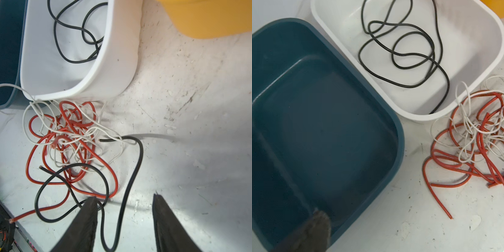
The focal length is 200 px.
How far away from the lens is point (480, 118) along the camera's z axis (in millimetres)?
252

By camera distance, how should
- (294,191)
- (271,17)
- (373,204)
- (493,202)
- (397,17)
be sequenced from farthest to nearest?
(271,17)
(397,17)
(294,191)
(373,204)
(493,202)

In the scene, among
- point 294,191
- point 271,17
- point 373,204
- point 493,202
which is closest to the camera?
point 493,202

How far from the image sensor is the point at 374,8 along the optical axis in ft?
1.092

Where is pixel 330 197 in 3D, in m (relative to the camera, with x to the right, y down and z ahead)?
(-0.052, 0.081, 0.287)

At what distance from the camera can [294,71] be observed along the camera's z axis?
345 millimetres

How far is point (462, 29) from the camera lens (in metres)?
0.274

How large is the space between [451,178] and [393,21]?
0.238 m

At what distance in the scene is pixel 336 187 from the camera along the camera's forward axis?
0.288 meters

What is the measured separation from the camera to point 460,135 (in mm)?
254

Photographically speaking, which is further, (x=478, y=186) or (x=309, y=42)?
(x=309, y=42)

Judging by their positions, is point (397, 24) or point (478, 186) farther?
point (397, 24)

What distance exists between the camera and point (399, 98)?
0.289 meters

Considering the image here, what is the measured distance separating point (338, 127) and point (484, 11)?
0.237m

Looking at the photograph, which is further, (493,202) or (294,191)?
(294,191)

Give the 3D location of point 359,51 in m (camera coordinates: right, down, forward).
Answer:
(-0.024, -0.105, 0.317)

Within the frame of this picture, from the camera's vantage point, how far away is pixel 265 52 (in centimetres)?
31.7

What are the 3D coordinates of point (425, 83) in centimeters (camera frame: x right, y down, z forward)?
(6.7, -5.6, 28.2)

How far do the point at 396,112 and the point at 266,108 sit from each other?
210 mm

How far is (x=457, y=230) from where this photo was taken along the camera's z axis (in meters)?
0.235

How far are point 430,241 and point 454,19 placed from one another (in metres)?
0.280

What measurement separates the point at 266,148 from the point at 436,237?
24.5 centimetres

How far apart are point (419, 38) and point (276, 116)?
228 millimetres
